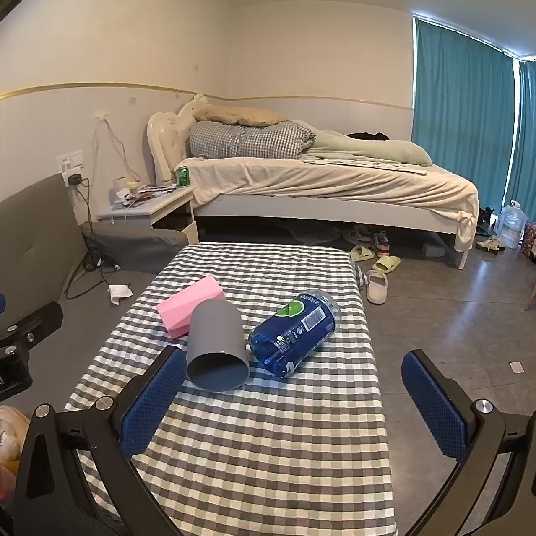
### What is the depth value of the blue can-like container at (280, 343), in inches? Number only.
10.4

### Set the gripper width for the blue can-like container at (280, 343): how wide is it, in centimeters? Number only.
6.1

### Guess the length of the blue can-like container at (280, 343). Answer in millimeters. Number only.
120

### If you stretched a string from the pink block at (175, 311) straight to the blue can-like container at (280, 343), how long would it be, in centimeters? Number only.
15.6

